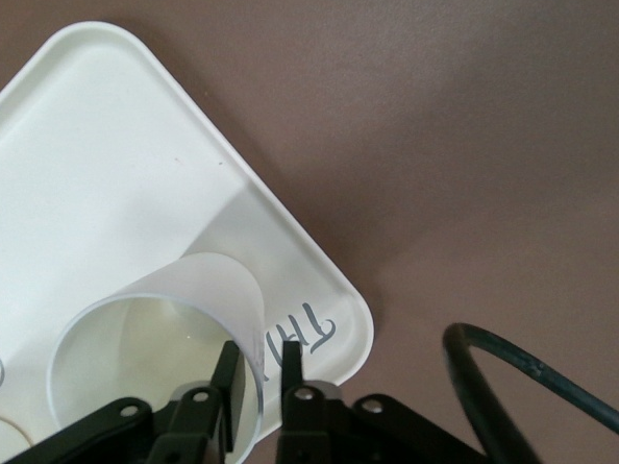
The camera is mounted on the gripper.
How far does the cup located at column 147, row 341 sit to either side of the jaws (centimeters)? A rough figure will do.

left: 6 centimeters

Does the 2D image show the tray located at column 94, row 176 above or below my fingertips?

above

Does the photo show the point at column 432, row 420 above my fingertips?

no

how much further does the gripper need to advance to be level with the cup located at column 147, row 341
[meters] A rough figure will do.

0.04 meters

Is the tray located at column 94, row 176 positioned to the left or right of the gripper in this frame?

left

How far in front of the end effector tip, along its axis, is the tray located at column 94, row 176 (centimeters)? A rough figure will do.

5 centimeters

